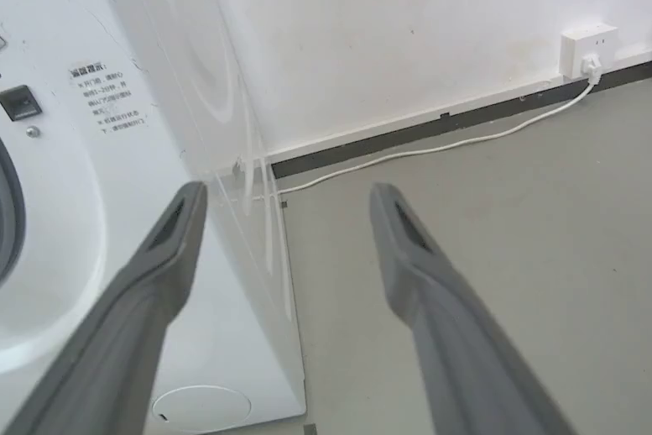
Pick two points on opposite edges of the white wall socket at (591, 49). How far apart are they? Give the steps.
Actual size ≈ 11.0 cm
Opposite edges: (560, 57), (617, 44)
Apparent size = sqrt((617 - 560)^2 + (57 - 44)^2) = 58 px
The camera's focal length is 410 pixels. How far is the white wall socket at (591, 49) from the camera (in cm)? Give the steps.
Distance = focal length * actual size / apparent size = 410 * 11.0 / 58 = 77.8 cm
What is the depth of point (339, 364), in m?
0.571
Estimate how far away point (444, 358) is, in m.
0.068
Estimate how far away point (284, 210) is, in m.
0.869
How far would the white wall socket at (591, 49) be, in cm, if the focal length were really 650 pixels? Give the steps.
Distance = focal length * actual size / apparent size = 650 * 11.0 / 58 = 123.3 cm
